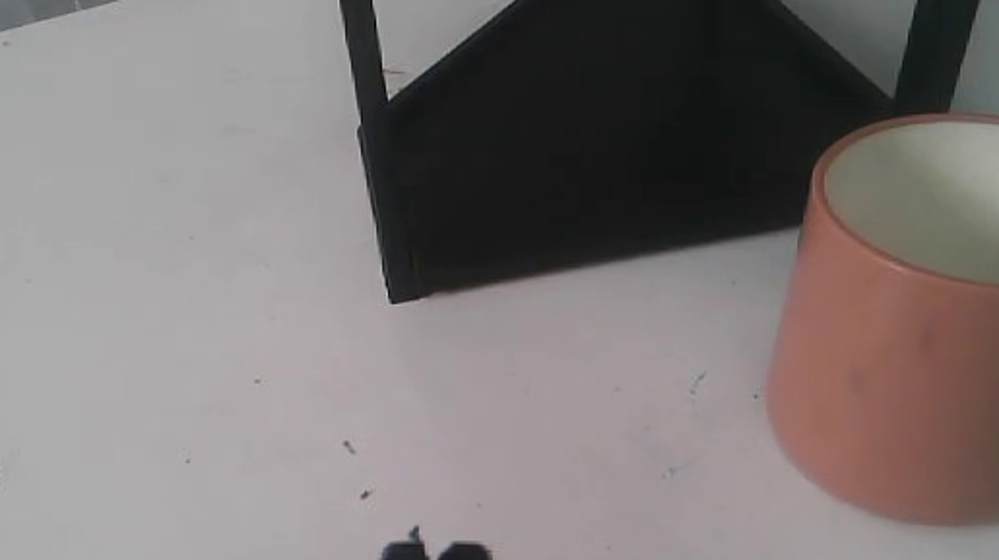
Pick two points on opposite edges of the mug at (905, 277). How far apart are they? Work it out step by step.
True size ≈ 11.3 cm
Endpoints: (905, 119), (905, 520)
Size in pixels = 520 − 119 = 401 px
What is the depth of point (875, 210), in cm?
28.4
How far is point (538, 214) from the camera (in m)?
0.40
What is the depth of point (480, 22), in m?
0.57
